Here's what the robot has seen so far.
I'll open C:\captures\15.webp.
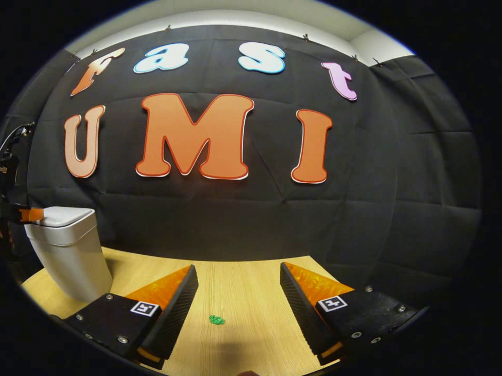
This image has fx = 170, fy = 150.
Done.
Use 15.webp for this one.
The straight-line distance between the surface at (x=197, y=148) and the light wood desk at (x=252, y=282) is 64.3 centimetres.
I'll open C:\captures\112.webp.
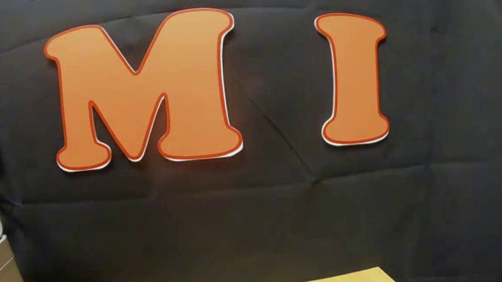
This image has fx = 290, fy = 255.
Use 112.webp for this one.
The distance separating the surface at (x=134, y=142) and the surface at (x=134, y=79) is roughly 16.3 centimetres.
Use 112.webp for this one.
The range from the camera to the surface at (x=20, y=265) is 55.0 centimetres.
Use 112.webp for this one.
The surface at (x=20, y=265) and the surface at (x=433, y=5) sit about 169.7 centimetres from each other.
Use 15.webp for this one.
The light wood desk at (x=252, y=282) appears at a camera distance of 58.6 centimetres.
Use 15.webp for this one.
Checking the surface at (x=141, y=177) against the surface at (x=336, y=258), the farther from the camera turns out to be the surface at (x=336, y=258).
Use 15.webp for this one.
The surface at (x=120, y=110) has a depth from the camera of 46.0 centimetres.
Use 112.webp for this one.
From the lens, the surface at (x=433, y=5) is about 74.8 centimetres away.
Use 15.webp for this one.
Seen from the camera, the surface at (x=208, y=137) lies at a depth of 59.5 centimetres.
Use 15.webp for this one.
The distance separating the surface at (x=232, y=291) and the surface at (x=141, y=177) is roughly 60.9 centimetres.
